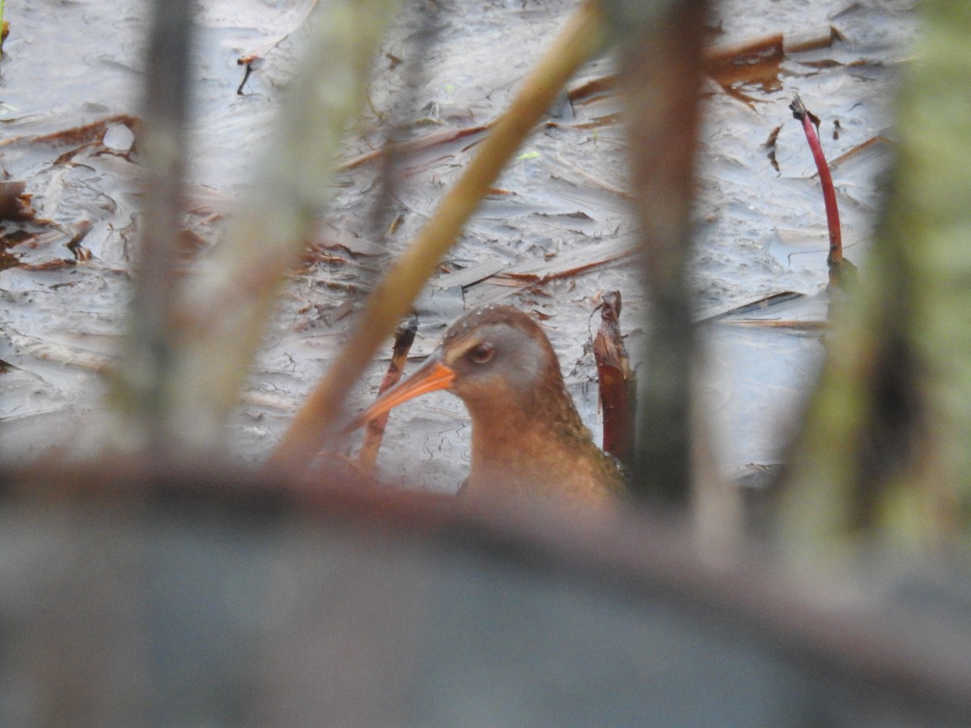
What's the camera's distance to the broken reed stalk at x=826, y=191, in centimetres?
It's 59.9 cm away.
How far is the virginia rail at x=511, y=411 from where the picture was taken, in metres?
Close to 0.606 m.
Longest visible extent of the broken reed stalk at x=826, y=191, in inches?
I make the broken reed stalk at x=826, y=191 about 2.4 in.
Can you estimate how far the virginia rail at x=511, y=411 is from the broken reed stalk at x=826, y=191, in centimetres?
Best guess: 12.4 cm.
